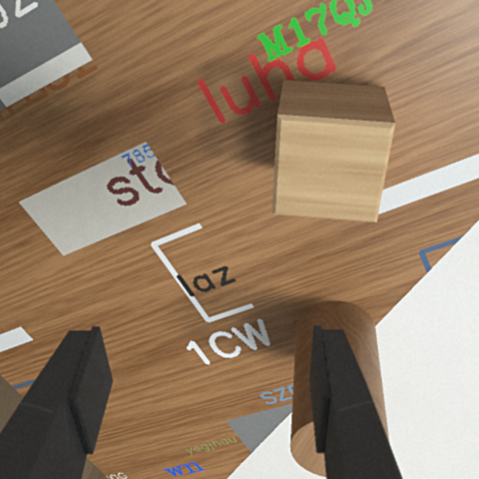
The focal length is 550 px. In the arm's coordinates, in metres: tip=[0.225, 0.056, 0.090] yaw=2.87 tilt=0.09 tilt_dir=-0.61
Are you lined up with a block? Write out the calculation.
Block: at (331, 151)
Where the gripper would land: (252, 162)
Gap right in the image: about 0.023 m
Gap up in the image: about 0.018 m
Image right, in the arm's axes = (cos(yaw), sin(yaw)) = (cos(2.87), sin(2.87)) = (-0.963, 0.268)
Image up, in the arm's axes = (-sin(yaw), cos(yaw)) = (-0.268, -0.963)
Move = gap right * image right + gap up * image up = 0.023 * (-0.963, 0.268) + 0.018 * (-0.268, -0.963) = (-0.027, -0.011) m
Goal = tip + move = (0.225, 0.056) + (-0.027, -0.011) = (0.198, 0.045) m
Length of the move = sqrt((-0.027)^2 + (-0.011)^2) = 0.029 m
Lined up (within 0.02 m)? 0.029 >= 0.02, so no
